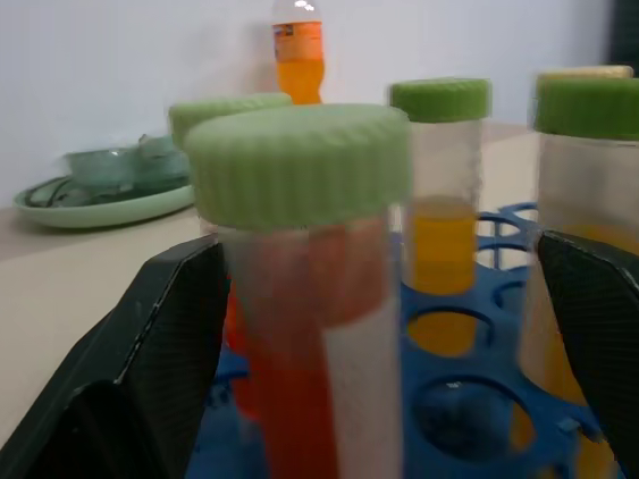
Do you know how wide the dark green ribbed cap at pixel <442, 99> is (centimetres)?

~1.5cm

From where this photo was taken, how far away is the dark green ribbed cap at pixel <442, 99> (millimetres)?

~151mm

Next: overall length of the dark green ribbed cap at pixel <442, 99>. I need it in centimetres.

~3.6cm

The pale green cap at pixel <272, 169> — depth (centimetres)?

~6.3cm

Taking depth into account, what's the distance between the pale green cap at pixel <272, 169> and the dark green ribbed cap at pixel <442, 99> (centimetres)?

~10.3cm

